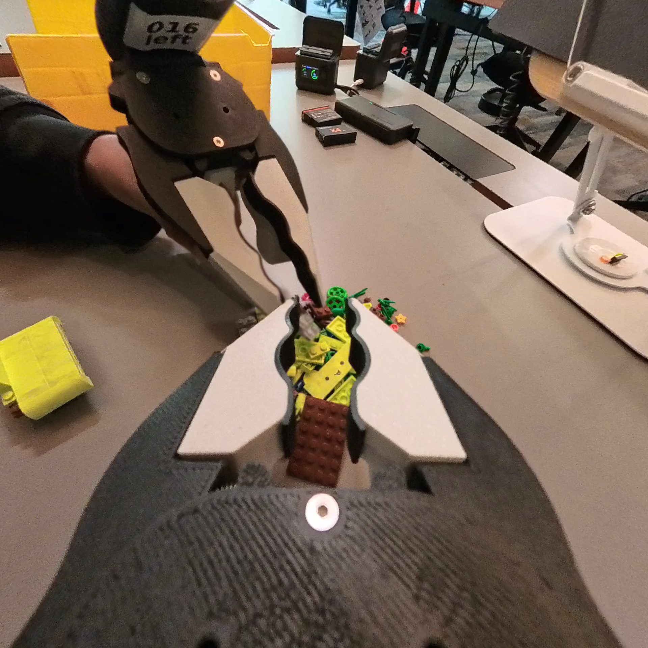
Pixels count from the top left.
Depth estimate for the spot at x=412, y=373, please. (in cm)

8.6cm

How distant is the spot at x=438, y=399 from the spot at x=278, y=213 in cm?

14.9cm

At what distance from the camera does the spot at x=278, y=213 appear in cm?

17.6cm

